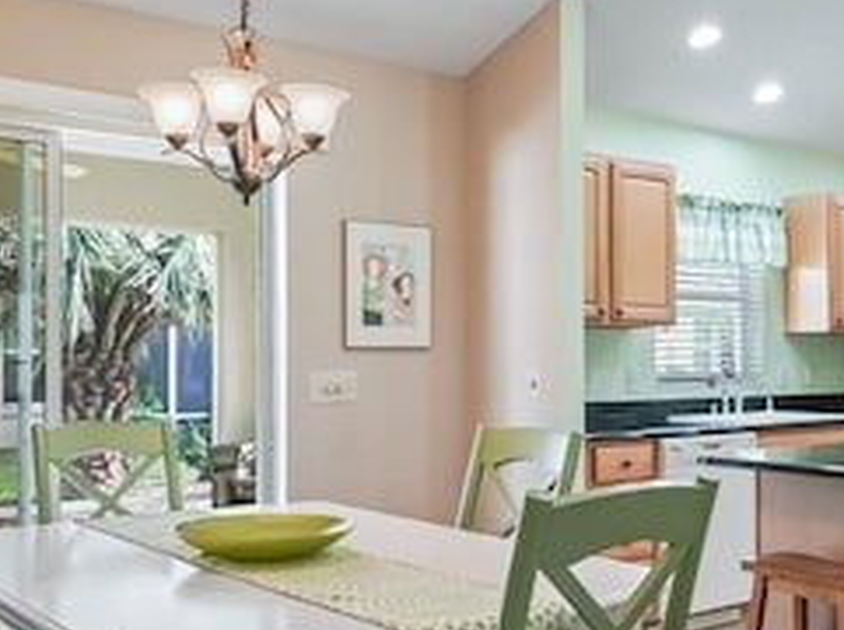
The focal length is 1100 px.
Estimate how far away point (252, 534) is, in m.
2.28
